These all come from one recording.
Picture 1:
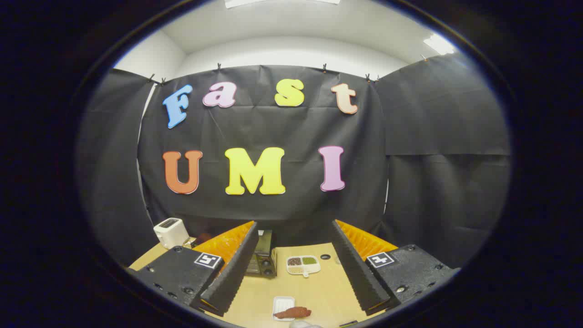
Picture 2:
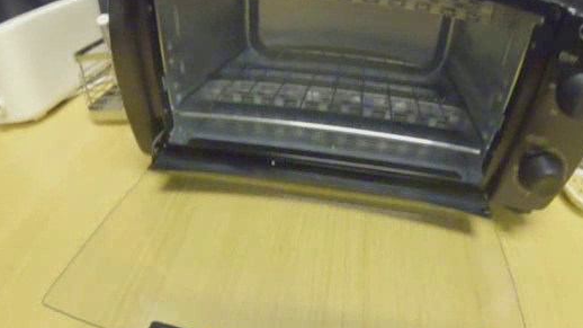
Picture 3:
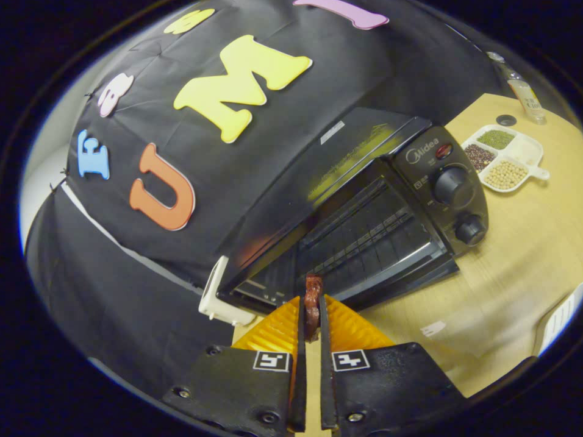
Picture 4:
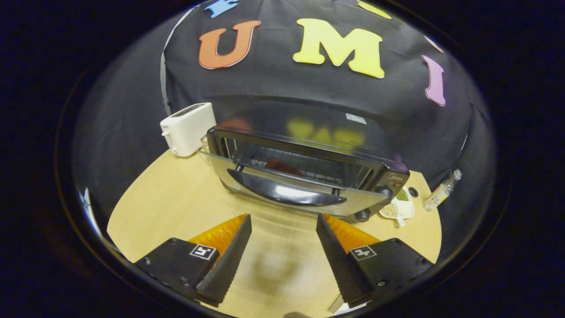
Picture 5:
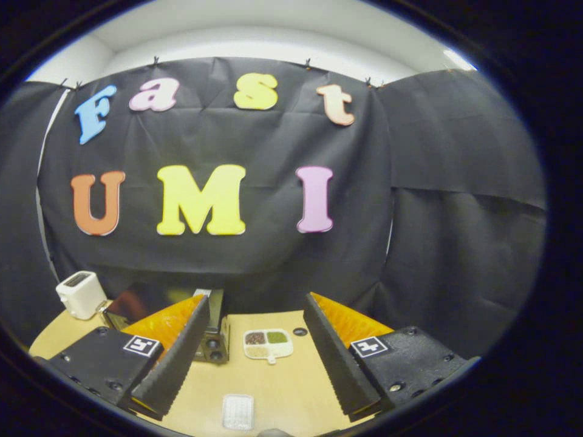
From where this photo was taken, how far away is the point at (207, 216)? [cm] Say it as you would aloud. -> seventy centimetres
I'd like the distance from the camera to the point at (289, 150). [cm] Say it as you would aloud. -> seventy-five centimetres
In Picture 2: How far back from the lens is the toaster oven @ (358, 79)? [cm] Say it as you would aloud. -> thirty-seven centimetres
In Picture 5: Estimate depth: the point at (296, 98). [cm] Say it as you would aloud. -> seventy-three centimetres
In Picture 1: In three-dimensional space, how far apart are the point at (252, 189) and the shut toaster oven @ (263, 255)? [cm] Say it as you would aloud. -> forty-seven centimetres
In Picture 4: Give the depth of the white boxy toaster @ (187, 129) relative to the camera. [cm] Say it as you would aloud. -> thirty-nine centimetres
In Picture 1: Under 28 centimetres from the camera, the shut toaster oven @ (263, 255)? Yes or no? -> no
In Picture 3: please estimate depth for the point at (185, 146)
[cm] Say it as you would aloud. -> fifty-three centimetres
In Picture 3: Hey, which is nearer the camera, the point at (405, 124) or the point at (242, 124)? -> the point at (405, 124)
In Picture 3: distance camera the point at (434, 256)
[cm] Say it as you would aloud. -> nineteen centimetres
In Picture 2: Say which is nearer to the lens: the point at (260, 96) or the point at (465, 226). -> the point at (465, 226)
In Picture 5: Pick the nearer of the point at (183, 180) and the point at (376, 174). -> the point at (183, 180)
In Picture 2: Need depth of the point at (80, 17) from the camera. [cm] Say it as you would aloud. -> forty-four centimetres
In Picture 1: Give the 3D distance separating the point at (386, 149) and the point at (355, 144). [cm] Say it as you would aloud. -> twenty-seven centimetres
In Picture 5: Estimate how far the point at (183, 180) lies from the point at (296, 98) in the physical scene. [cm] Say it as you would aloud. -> sixty-six centimetres
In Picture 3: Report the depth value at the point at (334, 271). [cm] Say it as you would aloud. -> thirty centimetres
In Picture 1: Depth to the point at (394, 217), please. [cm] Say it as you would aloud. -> seventy-nine centimetres
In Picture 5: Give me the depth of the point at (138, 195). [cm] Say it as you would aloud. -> sixty centimetres
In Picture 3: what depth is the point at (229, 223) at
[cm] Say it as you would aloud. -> sixty-six centimetres
